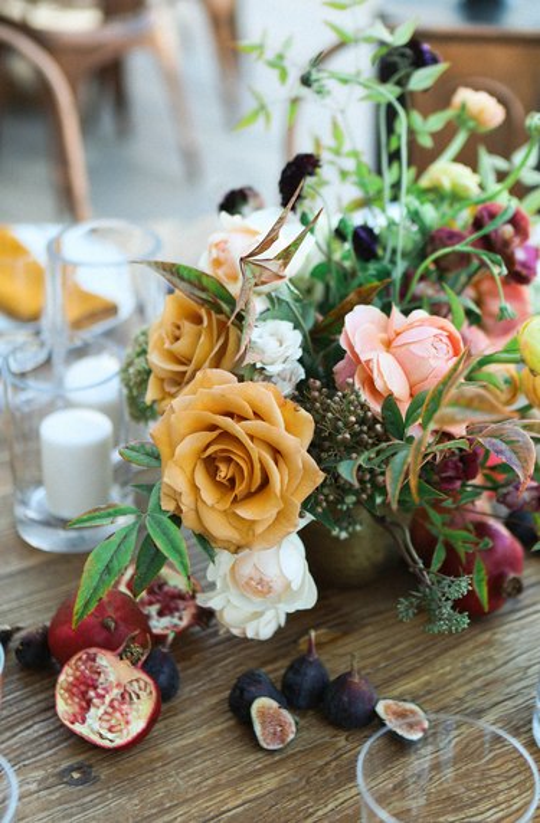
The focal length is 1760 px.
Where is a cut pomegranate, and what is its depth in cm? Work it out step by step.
Position in the image: (107, 699)
Opposite edges: (61, 672), (151, 725)
Apparent size = √((151 - 61)² + (725 - 672)²) = 104 px
True size ≈ 7.4 cm
Distance = focal length · true size / apparent size = 1760 · 7.4 / 104 = 125.2 cm
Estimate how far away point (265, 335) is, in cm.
123.3
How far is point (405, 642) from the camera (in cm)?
134.2
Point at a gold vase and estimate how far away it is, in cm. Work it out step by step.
Position in the image: (347, 554)
Opposite edges: (307, 558), (396, 551)
Apparent size = √((396 - 307)² + (558 - 551)²) = 89 px
True size ≈ 7.0 cm
Distance = focal length · true size / apparent size = 1760 · 7.0 / 89 = 138.4 cm
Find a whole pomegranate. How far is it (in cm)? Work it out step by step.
Position in the image: (491, 558)
Opposite edges: (415, 515), (522, 590)
Apparent size = √((522 - 415)² + (590 - 515)²) = 131 px
True size ≈ 10.0 cm
Distance = focal length · true size / apparent size = 1760 · 10.0 / 131 = 134.4 cm
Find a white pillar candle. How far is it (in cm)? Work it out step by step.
Position in the image: (75, 461)
Opposite edges: (75, 515), (77, 409)
Apparent size = √((77 - 75)² + (515 - 409)²) = 106 px
True size ≈ 8.7 cm
Distance = focal length · true size / apparent size = 1760 · 8.7 / 106 = 144.5 cm
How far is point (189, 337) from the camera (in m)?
1.28
